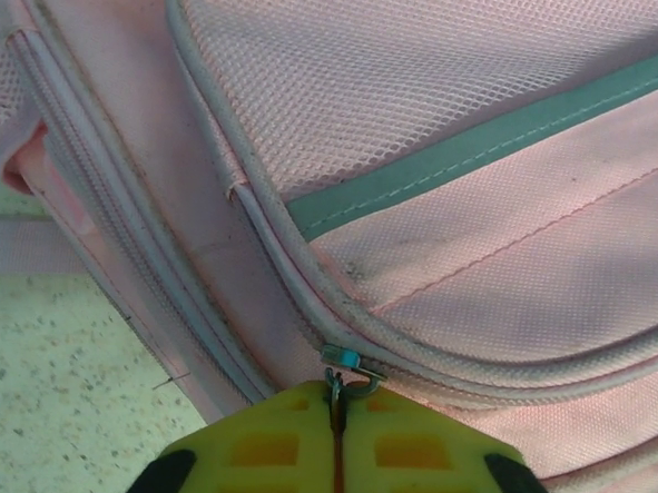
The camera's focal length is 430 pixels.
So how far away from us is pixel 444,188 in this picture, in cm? Estimated at 9cm.
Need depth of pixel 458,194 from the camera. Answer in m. Around 0.09m.
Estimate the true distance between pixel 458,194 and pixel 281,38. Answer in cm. About 5cm apart.
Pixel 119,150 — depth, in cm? It's about 9cm away.
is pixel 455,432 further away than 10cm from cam No.
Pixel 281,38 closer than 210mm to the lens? Yes.
